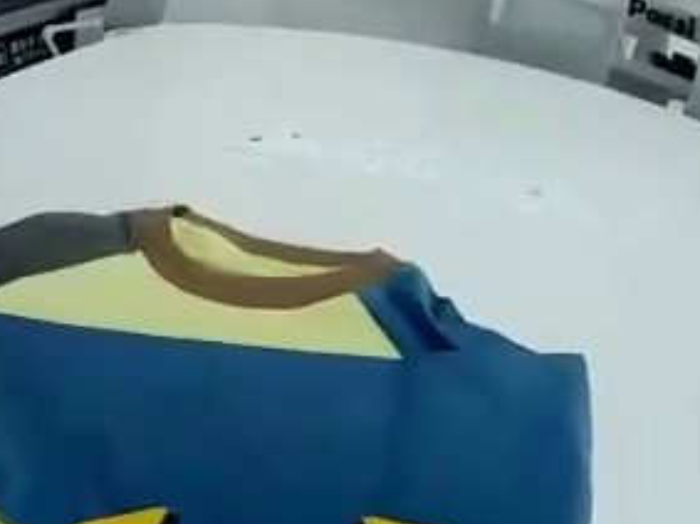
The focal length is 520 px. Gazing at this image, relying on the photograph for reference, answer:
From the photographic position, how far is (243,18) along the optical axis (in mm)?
2477

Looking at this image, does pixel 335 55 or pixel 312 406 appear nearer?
pixel 312 406

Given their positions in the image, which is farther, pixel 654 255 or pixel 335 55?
pixel 335 55

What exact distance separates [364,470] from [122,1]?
2.263 meters

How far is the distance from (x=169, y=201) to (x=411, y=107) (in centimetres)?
31.0

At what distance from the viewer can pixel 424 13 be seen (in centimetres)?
234.9

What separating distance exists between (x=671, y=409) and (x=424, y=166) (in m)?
0.257

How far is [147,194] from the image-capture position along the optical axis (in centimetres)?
32.7

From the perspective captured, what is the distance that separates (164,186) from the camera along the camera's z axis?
336 millimetres

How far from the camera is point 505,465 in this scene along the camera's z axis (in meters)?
0.170

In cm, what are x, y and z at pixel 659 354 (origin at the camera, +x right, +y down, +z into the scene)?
(16.9, 4.6, 24.4)

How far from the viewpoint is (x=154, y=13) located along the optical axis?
5.864 ft

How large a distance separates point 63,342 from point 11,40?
2.183 metres

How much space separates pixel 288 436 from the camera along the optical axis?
0.586ft

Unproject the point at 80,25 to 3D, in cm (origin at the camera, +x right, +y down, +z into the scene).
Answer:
(-112.5, -105.9, 189.1)

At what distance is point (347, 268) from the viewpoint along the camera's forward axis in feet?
0.876

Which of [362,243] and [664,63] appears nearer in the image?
[362,243]
